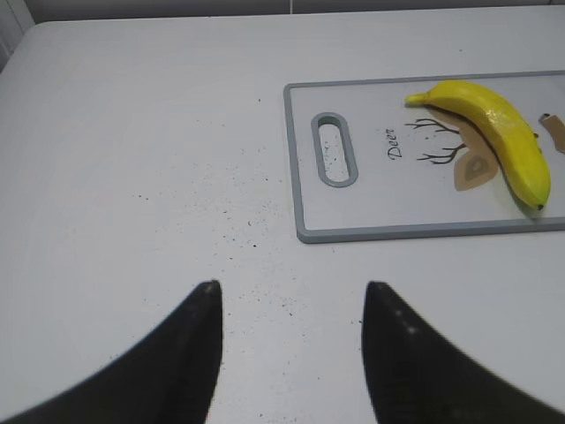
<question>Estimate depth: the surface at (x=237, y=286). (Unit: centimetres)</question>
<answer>36 cm</answer>
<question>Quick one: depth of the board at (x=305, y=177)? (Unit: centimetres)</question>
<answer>43 cm</answer>
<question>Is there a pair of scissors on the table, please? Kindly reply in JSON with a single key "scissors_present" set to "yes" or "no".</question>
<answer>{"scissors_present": "no"}</answer>
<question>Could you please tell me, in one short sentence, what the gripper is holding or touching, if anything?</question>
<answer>The gripper isn't holding or touching anything.</answer>
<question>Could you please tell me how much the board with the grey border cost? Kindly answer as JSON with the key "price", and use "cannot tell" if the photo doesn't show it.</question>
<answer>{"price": "cannot tell"}</answer>
